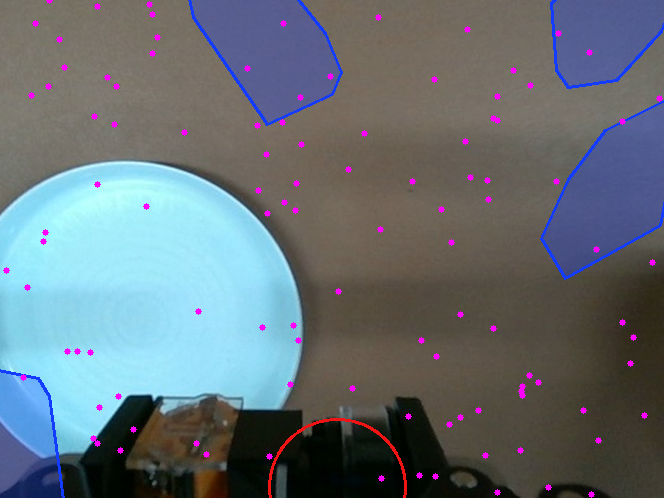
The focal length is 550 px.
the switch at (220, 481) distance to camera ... 12.6 centimetres
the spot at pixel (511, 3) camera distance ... 30.3 centimetres
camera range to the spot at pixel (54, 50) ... 28.5 centimetres
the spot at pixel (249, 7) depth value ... 29.0 centimetres
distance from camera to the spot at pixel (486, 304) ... 33.5 centimetres
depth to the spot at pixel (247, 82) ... 29.8 centimetres
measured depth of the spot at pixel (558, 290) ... 33.8 centimetres
